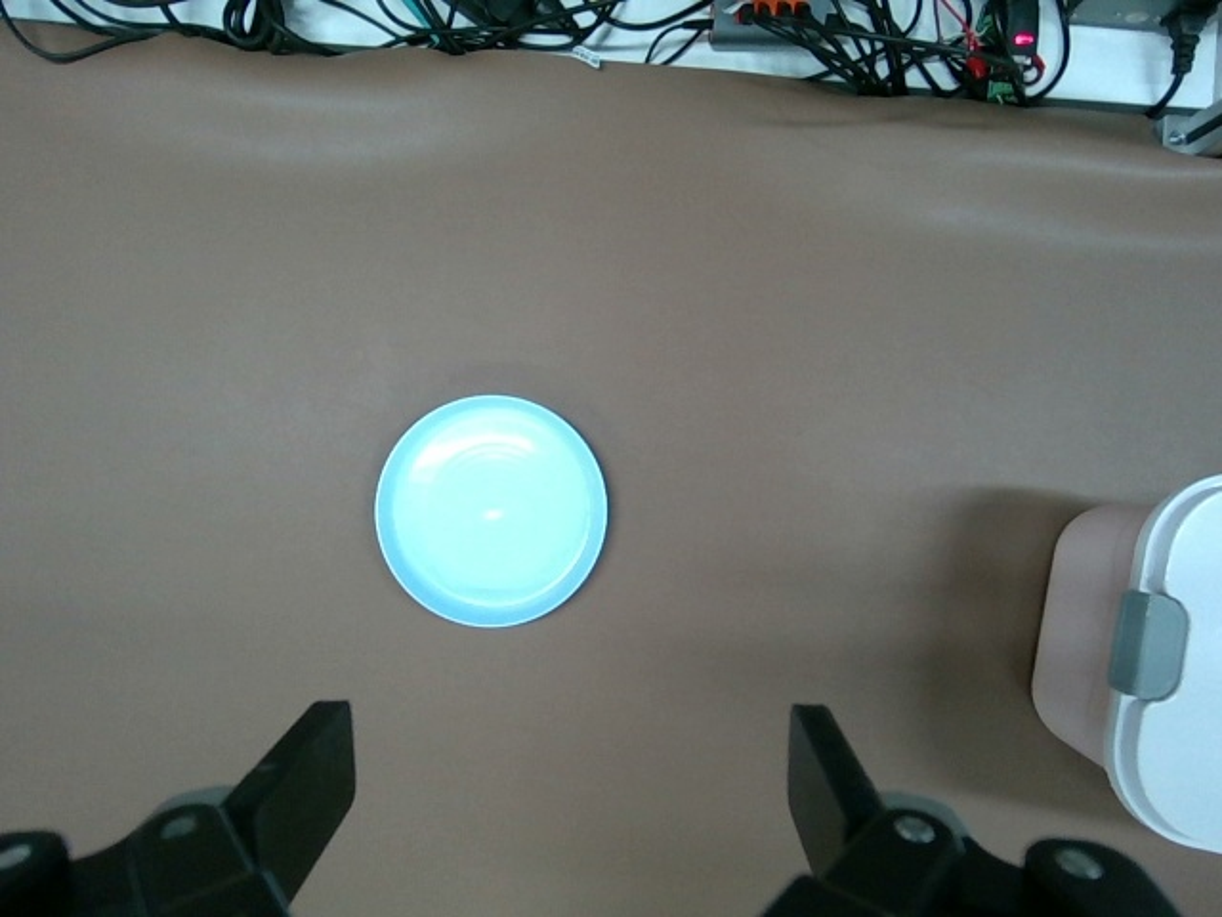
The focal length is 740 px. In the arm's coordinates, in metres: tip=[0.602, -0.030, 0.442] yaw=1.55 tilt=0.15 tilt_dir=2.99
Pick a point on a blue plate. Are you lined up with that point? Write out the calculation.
Blue plate: at (489, 507)
Spot straight below the gripper: (596, 578)
Error right in the picture ~ -0.086 m
Error up in the picture ~ 0.060 m
Picture right, in the arm's axes = (cos(yaw), sin(yaw)) = (cos(1.55), sin(1.55)) = (0.021, 1.000)
Picture up, in the arm's axes = (-sin(yaw), cos(yaw)) = (-1.000, 0.021)
Move = error right * picture right + error up * picture up = -0.086 * (0.021, 1.000) + 0.060 * (-1.000, 0.021) = (-0.062, -0.085) m
New position = tip + move = (0.602, -0.030) + (-0.062, -0.085) = (0.540, -0.115) m
Length of the move = sqrt((-0.062)**2 + (-0.085)**2) = 0.105 m
Lined up (within 0.02 m)? 0.105 >= 0.02, so no
